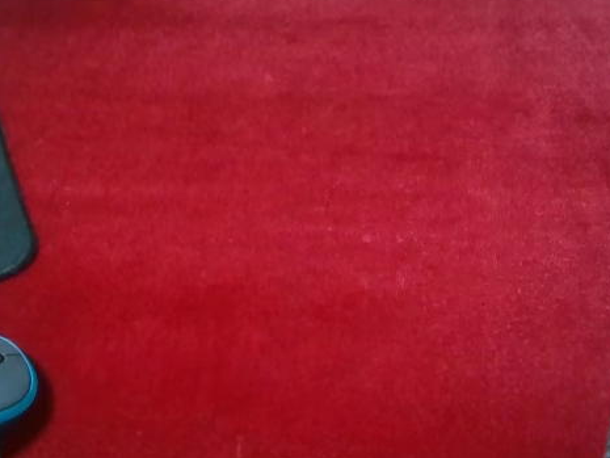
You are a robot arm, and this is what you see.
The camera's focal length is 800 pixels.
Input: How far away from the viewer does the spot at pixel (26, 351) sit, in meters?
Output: Approx. 0.423 meters
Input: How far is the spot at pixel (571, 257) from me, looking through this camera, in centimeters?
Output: Approx. 45.9 centimeters
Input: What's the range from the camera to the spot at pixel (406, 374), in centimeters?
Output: Approx. 41.1 centimeters
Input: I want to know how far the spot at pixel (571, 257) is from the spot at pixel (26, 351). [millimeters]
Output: Approx. 305 millimeters
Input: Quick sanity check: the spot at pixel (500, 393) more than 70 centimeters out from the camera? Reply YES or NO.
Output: NO
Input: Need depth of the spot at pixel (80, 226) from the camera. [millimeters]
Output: Approx. 480 millimeters
